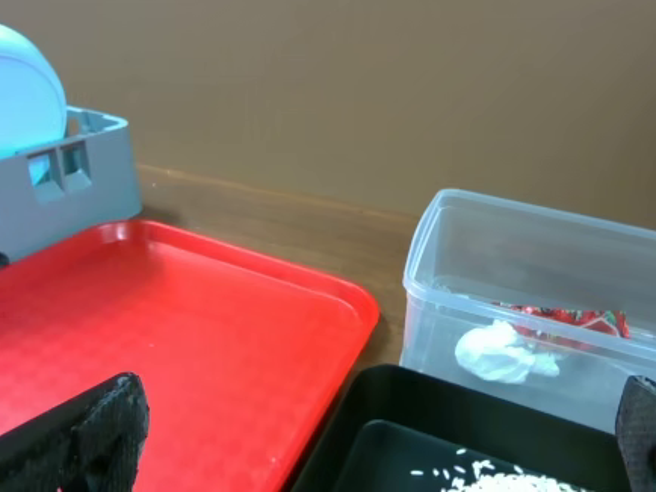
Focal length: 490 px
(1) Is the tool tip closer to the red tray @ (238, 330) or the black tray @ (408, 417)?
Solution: The black tray
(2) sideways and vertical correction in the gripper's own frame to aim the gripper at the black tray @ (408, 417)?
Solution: Right by 1.6 cm, down by 18.2 cm
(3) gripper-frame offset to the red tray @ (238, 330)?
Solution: Left by 11.6 cm, down by 17.1 cm, forward by 24.3 cm
